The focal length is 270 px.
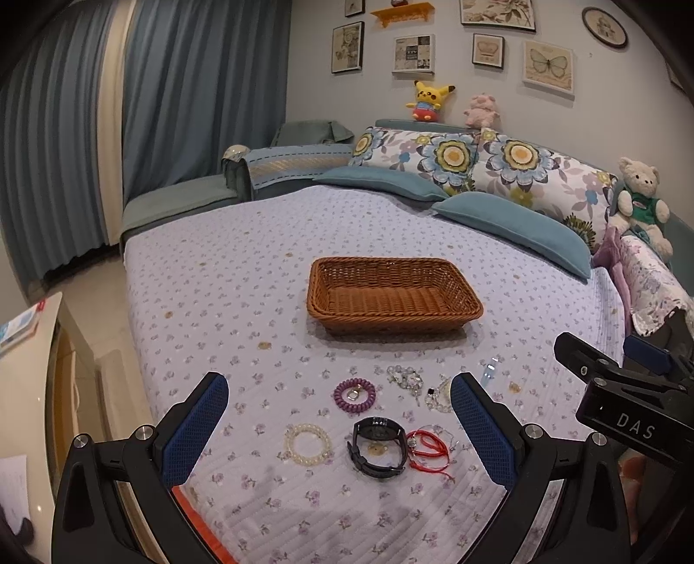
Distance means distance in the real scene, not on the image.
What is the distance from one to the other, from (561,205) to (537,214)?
0.140 m

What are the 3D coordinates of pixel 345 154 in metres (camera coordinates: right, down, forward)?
(0.022, -0.852, 1.450)

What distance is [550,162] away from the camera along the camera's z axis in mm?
737

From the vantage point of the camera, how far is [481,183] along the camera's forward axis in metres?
0.965

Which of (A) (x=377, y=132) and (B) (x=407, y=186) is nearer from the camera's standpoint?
(B) (x=407, y=186)

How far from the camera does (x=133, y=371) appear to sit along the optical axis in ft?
2.763

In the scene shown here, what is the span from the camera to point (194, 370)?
1.116ft

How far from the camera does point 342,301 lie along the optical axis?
49.7cm

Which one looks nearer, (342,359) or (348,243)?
(342,359)

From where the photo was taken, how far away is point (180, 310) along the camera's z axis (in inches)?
18.00

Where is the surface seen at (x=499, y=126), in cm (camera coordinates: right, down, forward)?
(81.1, -87.9, 99.3)

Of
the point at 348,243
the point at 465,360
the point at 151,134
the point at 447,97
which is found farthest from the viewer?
the point at 151,134

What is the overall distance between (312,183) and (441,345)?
1.205m

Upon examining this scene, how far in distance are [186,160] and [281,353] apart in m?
2.258

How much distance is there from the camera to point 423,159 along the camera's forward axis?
1104 mm

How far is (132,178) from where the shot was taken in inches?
56.87

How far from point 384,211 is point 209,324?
0.779m

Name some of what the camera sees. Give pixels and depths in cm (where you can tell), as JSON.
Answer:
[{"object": "bedspread", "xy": [217, 269], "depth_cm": 59.3}, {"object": "clear bead strand", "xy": [405, 378]}, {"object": "red cord bracelet", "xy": [427, 449]}, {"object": "black watch", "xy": [377, 447], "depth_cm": 26.9}, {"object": "purple coil hair tie", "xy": [355, 395]}, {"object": "wicker basket", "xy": [394, 295], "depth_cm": 51.0}]
